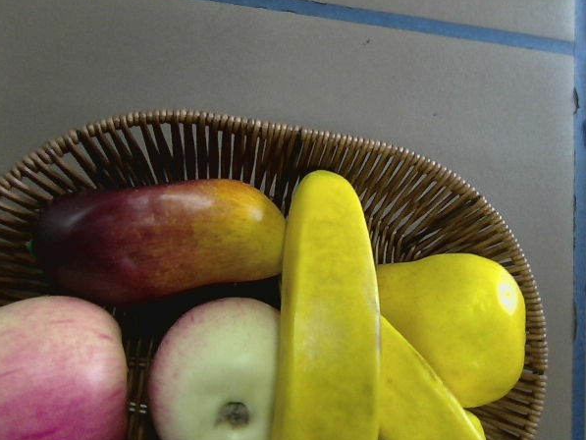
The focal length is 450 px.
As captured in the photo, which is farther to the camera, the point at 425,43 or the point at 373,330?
the point at 425,43

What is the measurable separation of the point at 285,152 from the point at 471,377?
0.472 ft

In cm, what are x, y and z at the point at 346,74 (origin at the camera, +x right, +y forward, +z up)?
(3.4, 29.1, 9.3)

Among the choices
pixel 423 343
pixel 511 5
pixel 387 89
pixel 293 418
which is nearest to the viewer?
pixel 293 418

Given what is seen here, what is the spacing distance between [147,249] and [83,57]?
136 mm

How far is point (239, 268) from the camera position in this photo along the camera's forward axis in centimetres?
21.6

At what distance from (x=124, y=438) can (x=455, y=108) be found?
0.269 metres

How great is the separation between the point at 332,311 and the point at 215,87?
16.4cm

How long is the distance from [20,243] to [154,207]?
0.078m

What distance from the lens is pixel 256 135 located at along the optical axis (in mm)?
232

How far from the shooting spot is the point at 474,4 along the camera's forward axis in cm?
31.1

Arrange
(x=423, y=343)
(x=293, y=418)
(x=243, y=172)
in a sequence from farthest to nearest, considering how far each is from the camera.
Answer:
(x=243, y=172)
(x=423, y=343)
(x=293, y=418)

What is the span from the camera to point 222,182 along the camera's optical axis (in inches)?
8.71

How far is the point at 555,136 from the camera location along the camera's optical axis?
314 mm

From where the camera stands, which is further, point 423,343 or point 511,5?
point 511,5

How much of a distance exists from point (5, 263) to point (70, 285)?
4.4cm

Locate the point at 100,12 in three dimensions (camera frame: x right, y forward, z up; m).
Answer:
(-0.113, 0.266, 0.122)

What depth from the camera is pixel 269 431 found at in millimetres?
188

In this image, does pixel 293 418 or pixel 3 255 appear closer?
pixel 293 418

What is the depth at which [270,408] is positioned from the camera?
18.8cm

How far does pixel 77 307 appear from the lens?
7.61 inches

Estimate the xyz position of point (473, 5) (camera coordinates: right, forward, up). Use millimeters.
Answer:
(123, 311, 146)

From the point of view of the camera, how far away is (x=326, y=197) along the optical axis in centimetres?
21.2
